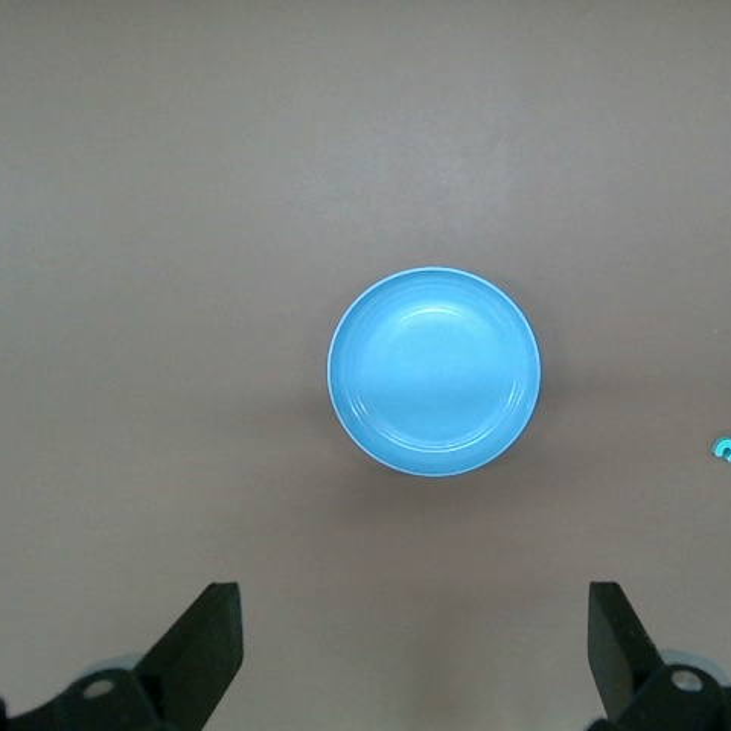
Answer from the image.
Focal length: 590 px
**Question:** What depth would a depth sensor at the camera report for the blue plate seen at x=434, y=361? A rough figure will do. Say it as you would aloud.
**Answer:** fifty-six centimetres

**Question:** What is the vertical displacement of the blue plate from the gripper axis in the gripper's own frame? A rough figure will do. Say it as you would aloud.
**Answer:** four centimetres up

